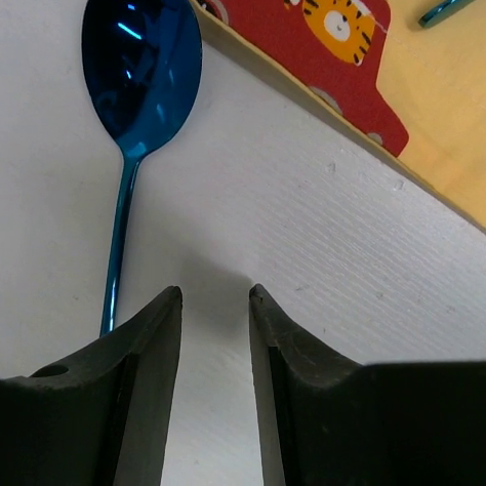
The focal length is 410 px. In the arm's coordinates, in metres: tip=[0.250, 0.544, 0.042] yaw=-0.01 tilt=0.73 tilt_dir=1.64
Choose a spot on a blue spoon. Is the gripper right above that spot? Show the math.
Blue spoon: pixel (142, 76)
Going straight down, the gripper lands at: (215, 291)
Error right in the picture ≈ -0.022 m
Error up in the picture ≈ 0.075 m
Picture right, in the arm's axes = (cos(yaw), sin(yaw)) = (cos(-0.01), sin(-0.01)) = (1.000, -0.010)
Picture up, in the arm's axes = (-sin(yaw), cos(yaw)) = (0.010, 1.000)
Move = error right × picture right + error up × picture up = -0.022 × (1.000, -0.010) + 0.075 × (0.010, 1.000) = (-0.021, 0.075) m
Target = tip + move = (0.250, 0.544) + (-0.021, 0.075) = (0.229, 0.619) m
Distance to move = √((-0.021)² + 0.075²) = 0.078 m
Lined up (within 0.02 m)? 0.078 ≥ 0.02, so no
